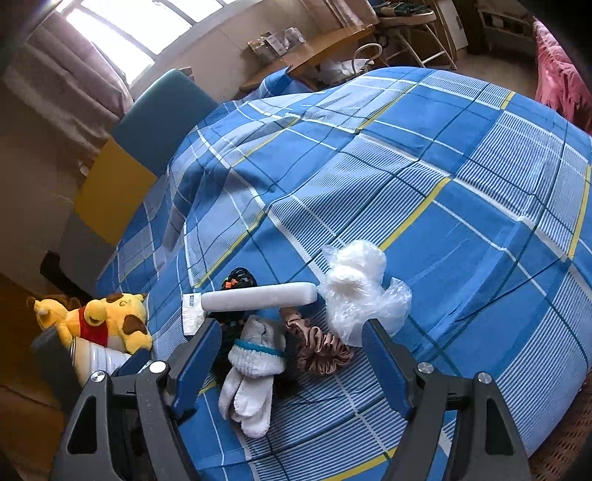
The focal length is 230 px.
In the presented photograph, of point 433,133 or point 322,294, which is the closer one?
point 322,294

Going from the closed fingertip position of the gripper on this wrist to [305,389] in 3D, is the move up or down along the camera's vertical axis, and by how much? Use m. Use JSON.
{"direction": "down", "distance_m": 0.078}

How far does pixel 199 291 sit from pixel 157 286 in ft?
0.560

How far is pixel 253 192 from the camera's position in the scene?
13.76 inches

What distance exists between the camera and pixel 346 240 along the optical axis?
0.223 meters

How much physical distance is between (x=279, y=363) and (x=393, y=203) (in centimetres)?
18.3

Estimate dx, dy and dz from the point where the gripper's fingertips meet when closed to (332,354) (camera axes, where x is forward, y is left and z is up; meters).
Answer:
(0.031, -0.030, -0.037)

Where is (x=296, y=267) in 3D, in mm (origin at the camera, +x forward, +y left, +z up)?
(245, -6, -10)

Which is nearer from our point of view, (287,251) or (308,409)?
(308,409)

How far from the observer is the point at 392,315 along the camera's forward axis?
0.442 feet

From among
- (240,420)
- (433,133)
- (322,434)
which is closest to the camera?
(322,434)

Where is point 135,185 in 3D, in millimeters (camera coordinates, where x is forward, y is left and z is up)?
(713, 611, 288)

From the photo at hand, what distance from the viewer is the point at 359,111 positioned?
297 mm

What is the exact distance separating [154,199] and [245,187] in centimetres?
50.9

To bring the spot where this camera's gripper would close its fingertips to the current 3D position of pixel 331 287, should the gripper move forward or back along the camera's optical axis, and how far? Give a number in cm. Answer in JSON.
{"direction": "forward", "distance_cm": 3.9}

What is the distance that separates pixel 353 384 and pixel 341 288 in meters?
0.079

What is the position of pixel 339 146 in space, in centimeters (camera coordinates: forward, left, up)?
(28.5, -6.8, 15.6)

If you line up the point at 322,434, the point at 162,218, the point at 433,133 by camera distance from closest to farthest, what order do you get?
the point at 322,434 < the point at 433,133 < the point at 162,218

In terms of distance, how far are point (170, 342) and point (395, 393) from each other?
359mm

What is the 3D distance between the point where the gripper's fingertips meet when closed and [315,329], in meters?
0.044

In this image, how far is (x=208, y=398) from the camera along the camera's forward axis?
0.757 feet

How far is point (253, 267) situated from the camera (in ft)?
0.928

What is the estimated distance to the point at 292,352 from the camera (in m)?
0.201

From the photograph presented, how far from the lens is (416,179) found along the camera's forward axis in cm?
19.9

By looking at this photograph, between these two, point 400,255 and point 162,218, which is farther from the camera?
point 162,218

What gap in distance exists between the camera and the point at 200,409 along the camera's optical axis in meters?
0.230

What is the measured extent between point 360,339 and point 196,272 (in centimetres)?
29.2
